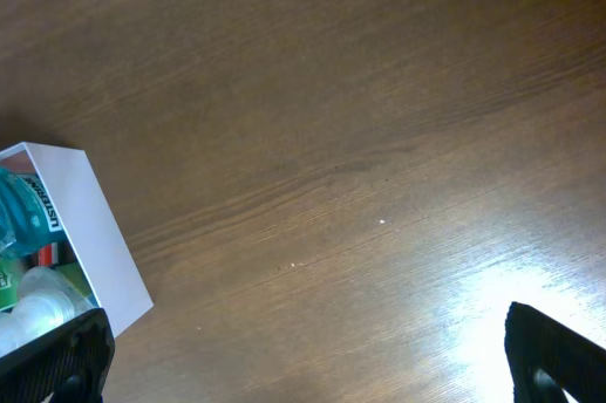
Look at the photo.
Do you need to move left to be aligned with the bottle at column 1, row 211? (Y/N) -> Y
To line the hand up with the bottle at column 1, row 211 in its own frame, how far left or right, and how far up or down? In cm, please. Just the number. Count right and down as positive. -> -22.4, 6.2
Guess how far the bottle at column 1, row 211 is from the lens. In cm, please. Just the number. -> 28.6
